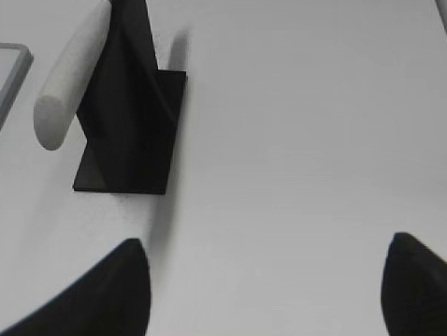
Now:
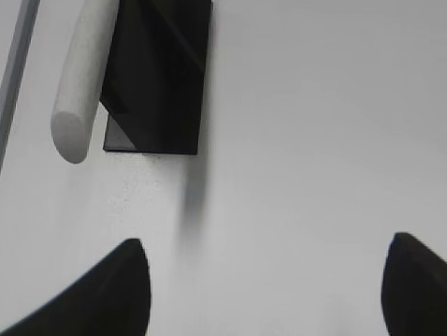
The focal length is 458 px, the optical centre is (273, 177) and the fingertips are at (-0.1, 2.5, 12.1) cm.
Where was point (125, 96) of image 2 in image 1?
[105, 121]
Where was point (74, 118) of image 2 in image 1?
[57, 101]
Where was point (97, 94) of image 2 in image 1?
[81, 92]
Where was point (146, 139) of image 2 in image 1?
[117, 176]
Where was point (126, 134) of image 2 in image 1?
[99, 167]
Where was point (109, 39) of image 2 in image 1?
[95, 59]
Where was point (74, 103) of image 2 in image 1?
[59, 90]
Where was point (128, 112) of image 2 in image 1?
[106, 138]
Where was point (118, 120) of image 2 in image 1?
[94, 148]
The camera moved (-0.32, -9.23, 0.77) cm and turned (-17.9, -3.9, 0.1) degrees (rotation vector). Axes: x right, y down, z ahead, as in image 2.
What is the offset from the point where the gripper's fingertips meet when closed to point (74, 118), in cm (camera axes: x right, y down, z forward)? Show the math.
Match in image 1: (57, 101)
Lens distortion: small
Without the rotation = (57, 101) rotated by (17.9, 3.9, -0.1) degrees = (73, -54)
Shift in y = -54 - 118 = -172 px
Pixels from centre = -54 - 177 = -231 px
Depth = (focal length * move down - pixels from centre * move ahead) / shift = (458 * (-9.23) - (-231) * 0.77) / (-172) = (-4227.34 - (-177.87)) / (-172) = -4049.47 / (-172) = 23.5 cm
Right of the camera = (x - centre x) * depth / focal length = (74 - 273) * 23.5 / 458 = -10.2 cm
Down from the camera = (y - centre y) * depth / focal length = (118 - 177) * 23.5 / 458 = -3.0 cm
From the fingertips = (right, down, depth) - fingertips = (-10.2, -3.0, 23.5) - (-0.1, 2.5, 12.1) = (-10.1, -5.5, 11.4) cm
Between the fingers? no
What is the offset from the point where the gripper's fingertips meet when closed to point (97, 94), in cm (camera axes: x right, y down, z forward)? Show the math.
Match in image 1: (81, 92)
Lens distortion: small
Without the rotation = (81, 92) rotated by (17.9, 3.9, -0.1) degrees = (97, -66)
Shift in y = -66 - 94 = -160 px
Pixels from centre = -66 - 177 = -243 px
Depth = (focal length * move down - pixels from centre * move ahead) / shift = (458 * (-9.23) - (-243) * 0.77) / (-160) = (-4227.34 - (-187.11)) / (-160) = -4040.23 / (-160) = 25.3 cm
Right of the camera = (x - centre x) * depth / focal length = (97 - 273) * 25.3 / 458 = -9.7 cm
Down from the camera = (y - centre y) * depth / focal length = (94 - 177) * 25.3 / 458 = -4.6 cm
From the fingertips = (right, down, depth) - fingertips = (-9.7, -4.6, 25.3) - (-0.1, 2.5, 12.1) = (-9.6, -7.1, 13.2) cm
Between the fingers? no
